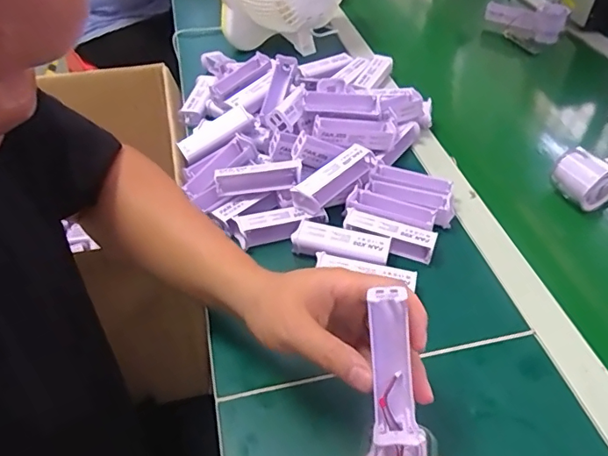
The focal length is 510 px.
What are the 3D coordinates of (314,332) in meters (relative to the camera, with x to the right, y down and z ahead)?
(0.007, 0.073, 0.357)

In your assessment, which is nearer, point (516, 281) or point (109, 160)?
point (109, 160)

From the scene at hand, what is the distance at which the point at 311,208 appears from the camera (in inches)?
22.19

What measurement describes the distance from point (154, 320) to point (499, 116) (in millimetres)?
2115

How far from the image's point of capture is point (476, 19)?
1.477m

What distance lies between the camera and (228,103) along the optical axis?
27.75 inches

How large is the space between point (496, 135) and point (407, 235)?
199.6cm

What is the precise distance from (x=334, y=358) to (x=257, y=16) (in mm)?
713

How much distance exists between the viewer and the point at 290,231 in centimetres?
55.2

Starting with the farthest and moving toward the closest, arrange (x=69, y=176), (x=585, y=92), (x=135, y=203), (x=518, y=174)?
1. (x=518, y=174)
2. (x=585, y=92)
3. (x=135, y=203)
4. (x=69, y=176)

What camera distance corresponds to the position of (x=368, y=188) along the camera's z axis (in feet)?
1.976

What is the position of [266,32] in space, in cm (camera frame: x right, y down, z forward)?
(-6.8, -35.3, 92.3)

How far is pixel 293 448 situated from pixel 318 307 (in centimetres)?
12.6

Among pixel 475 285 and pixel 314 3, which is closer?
pixel 475 285

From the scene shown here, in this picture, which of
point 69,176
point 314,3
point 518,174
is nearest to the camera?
point 69,176

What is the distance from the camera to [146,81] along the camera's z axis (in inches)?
33.83

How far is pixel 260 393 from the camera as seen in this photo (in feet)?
1.446

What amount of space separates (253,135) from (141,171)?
0.224 metres

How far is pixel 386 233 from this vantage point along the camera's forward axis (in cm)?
54.8

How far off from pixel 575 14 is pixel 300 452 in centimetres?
98.2

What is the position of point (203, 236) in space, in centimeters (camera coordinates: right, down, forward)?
(-8.9, 0.7, 45.3)

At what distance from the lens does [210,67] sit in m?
0.869

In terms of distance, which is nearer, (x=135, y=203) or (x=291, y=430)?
(x=291, y=430)
